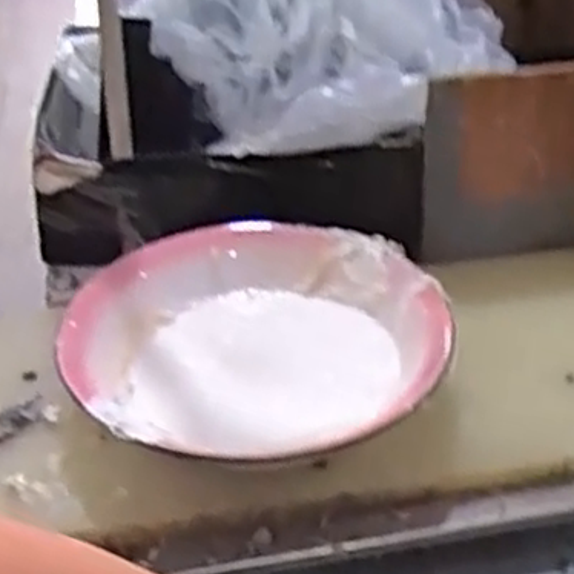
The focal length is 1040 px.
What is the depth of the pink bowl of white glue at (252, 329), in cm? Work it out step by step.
Edge pixels: (54, 347), (454, 347)
True size ≈ 27.9 cm
Size in pixels = 454 − 54 = 400 px
Depth = focal length × true size / size in pixels = 1040 × 27.9 / 400 = 72.5 cm
